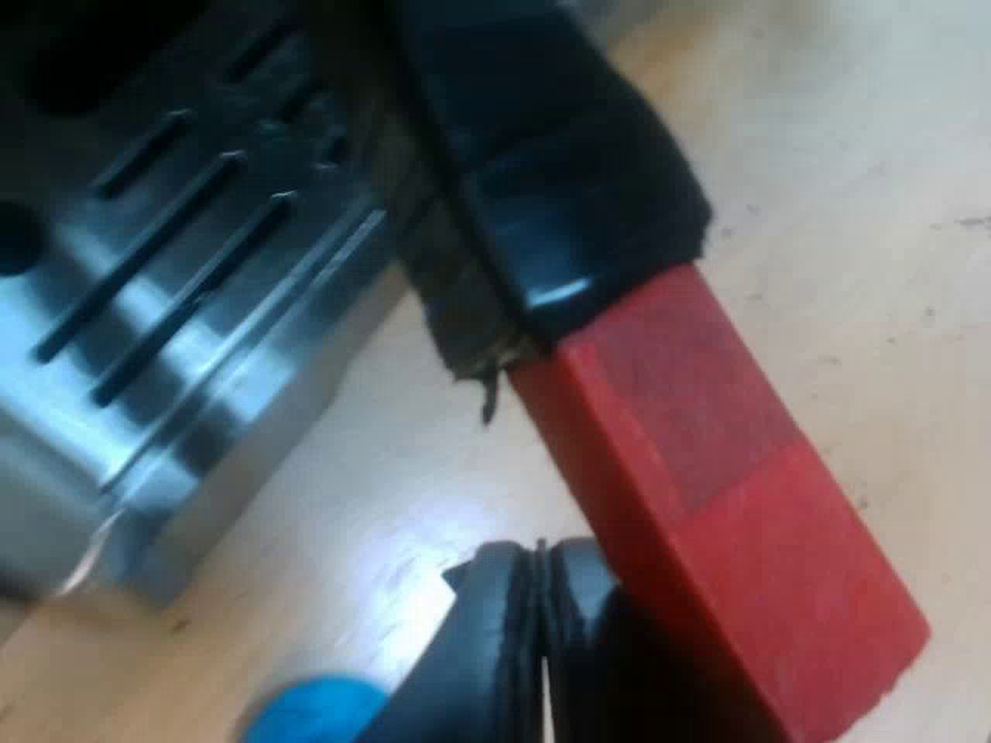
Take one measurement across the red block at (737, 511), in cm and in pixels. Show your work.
Physical span ≈ 2.0 cm
Edge pixels: (626, 585), (819, 458)
Span in pixels = √((819 − 626)² + (585 − 458)²) = 231 px
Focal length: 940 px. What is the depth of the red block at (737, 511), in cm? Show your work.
Depth = focal length × physical span ÷ span in pixels = 940 × 2.0 ÷ 231 = 8.1 cm
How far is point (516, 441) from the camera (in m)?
0.290
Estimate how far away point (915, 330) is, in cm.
33.4
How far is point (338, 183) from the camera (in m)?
0.237
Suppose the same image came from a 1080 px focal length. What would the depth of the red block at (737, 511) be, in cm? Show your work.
Depth = focal length × physical span ÷ span in pixels = 1080 × 2.0 ÷ 231 = 9.4 cm
